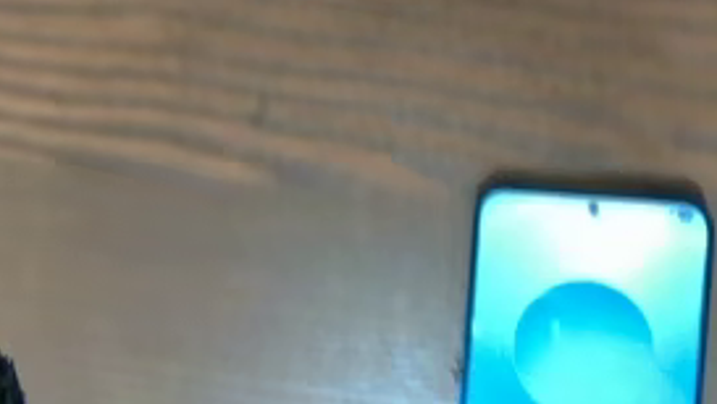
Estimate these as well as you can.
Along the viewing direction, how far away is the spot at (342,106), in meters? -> 0.289 meters.
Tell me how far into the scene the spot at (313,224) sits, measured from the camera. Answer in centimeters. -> 29.4 centimeters.
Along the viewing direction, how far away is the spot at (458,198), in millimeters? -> 286 millimeters.
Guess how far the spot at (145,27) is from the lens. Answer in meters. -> 0.298 meters.
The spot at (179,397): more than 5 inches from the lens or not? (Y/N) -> Y.
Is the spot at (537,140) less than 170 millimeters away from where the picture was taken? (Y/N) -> N.
